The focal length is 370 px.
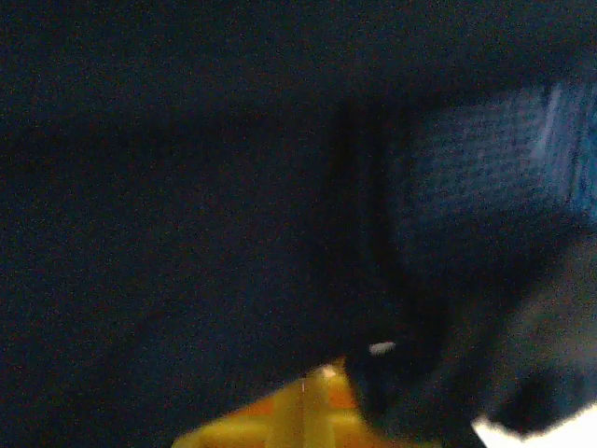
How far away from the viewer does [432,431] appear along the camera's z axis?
0.178ft
